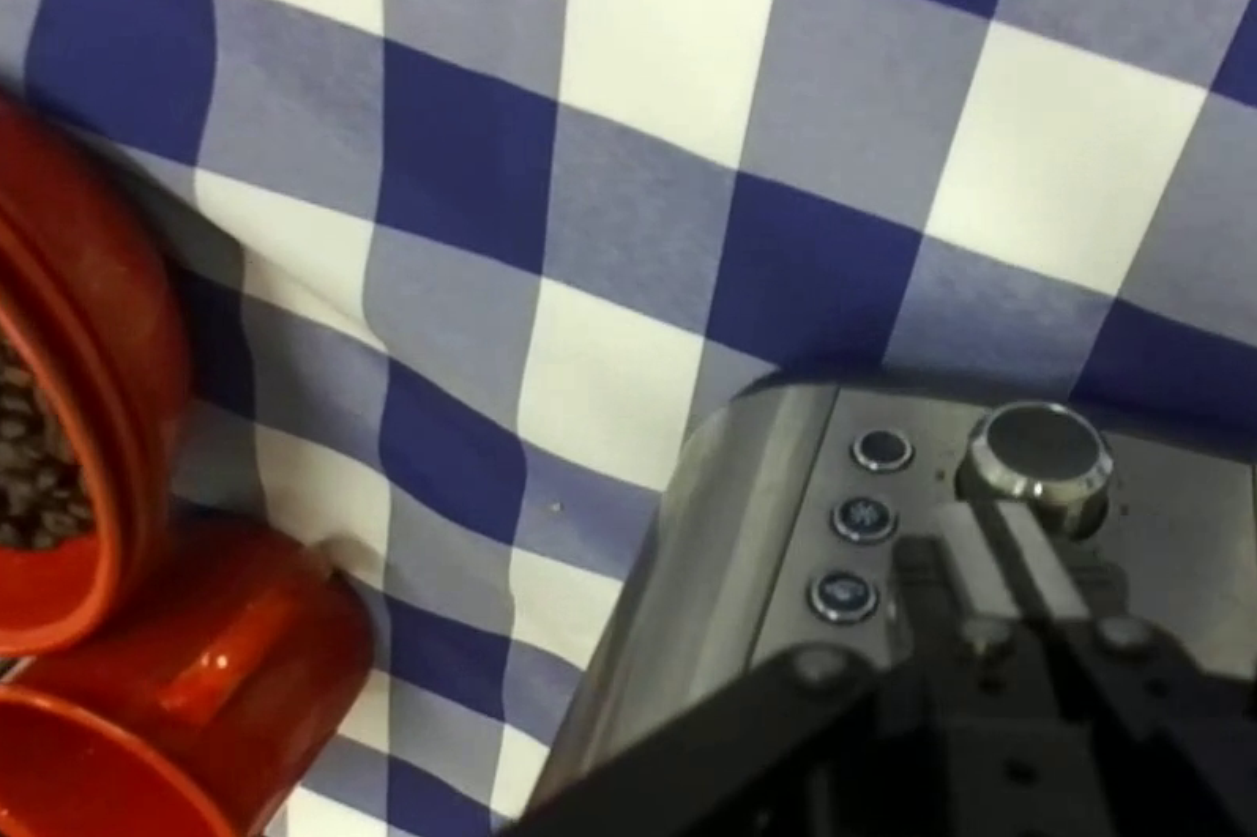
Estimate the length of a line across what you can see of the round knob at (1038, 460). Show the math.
Physical size ≈ 2.5 cm
Endpoints: (971, 435), (1111, 489)
Size in the image = sqrt((1111 - 971)^2 + (489 - 435)^2) = 150 px
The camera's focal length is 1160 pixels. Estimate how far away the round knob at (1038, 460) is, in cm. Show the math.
Distance = focal length * physical size / size in the image = 1160 * 2.5 / 150 = 19.3 cm
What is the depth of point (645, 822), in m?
0.098
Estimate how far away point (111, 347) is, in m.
0.246
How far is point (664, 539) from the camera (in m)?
0.224
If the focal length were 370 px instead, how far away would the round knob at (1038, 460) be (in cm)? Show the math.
Distance = focal length * physical size / size in the image = 370 * 2.5 / 150 = 6.2 cm
